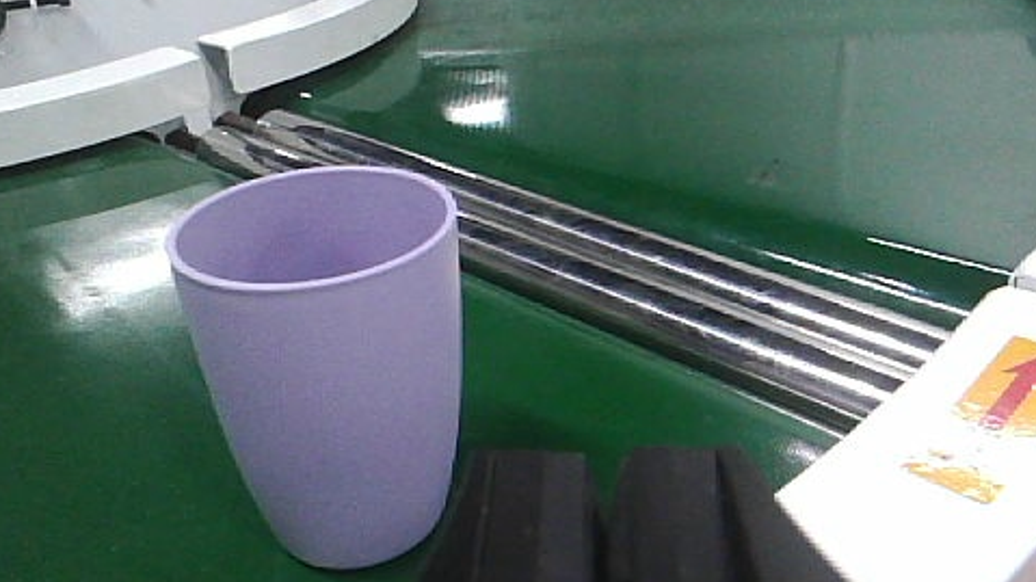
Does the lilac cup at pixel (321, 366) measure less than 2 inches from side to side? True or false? false
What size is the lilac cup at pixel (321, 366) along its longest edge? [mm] I make the lilac cup at pixel (321, 366) about 119 millimetres.
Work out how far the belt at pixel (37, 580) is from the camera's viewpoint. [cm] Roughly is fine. Approximately 32 centimetres.
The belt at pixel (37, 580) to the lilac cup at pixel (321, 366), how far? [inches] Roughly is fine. approx 5 inches
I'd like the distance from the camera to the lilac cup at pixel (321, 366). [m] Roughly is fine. I'd estimate 0.27 metres.
